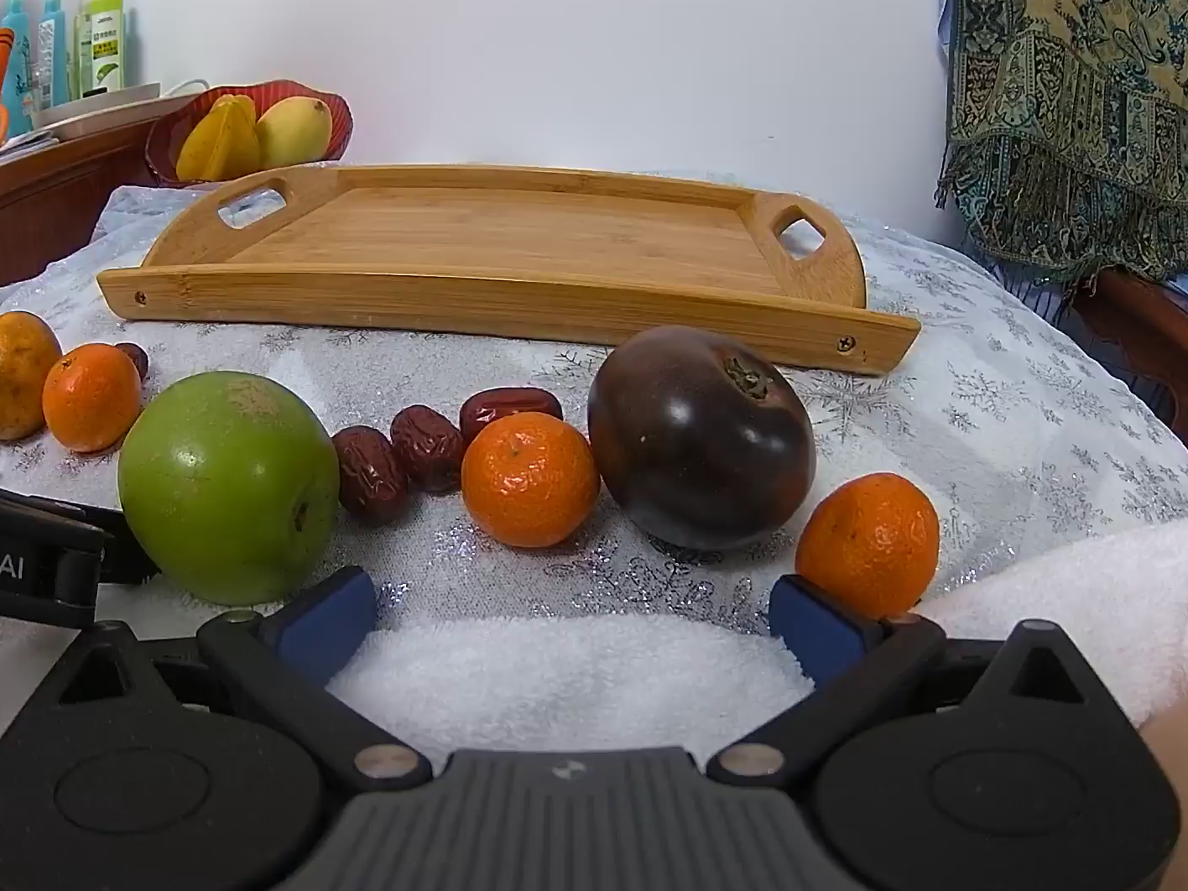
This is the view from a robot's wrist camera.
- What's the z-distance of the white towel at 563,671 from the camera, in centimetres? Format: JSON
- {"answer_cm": 11.9}
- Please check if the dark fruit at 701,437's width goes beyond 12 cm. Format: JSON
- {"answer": false}
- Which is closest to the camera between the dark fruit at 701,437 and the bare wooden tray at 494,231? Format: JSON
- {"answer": "dark fruit"}
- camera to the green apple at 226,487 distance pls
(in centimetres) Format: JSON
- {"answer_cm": 12.0}
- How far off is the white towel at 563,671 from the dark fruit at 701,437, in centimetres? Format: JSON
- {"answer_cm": 6.3}
